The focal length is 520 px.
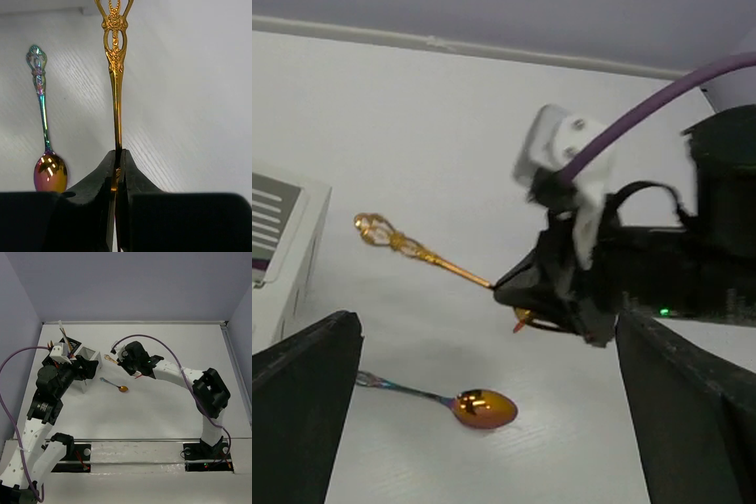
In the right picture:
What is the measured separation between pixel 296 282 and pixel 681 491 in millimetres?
267

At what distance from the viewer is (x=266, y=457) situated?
0.307 ft

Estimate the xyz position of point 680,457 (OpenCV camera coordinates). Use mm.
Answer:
(34, 40, 98)

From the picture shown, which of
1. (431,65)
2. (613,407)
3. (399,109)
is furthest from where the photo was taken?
(431,65)

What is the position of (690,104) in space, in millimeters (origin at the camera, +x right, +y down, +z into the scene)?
(311, -247, 859)

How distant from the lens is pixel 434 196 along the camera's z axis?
53.5 centimetres

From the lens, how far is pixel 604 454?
46.0 centimetres

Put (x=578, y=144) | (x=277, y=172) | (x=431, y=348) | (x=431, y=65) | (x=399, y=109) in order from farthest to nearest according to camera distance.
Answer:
(x=431, y=65) → (x=399, y=109) → (x=431, y=348) → (x=277, y=172) → (x=578, y=144)

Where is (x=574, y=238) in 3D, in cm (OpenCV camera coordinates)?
(3.8, -0.7, 27.8)

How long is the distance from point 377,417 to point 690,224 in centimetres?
27.3

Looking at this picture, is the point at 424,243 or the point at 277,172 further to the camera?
the point at 424,243

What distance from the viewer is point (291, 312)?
1.144ft

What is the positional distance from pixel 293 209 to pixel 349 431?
6.93 inches

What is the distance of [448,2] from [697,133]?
1.687 ft

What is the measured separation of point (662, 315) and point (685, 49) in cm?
73.4

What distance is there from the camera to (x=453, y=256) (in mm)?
505

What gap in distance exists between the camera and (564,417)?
46.3 centimetres

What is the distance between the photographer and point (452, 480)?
0.396m

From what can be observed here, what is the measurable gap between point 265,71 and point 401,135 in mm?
151

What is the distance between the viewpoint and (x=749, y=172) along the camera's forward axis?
0.715 ft

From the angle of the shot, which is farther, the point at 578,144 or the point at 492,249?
the point at 492,249

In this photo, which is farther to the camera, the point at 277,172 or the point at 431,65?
the point at 431,65

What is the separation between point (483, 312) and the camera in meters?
0.486
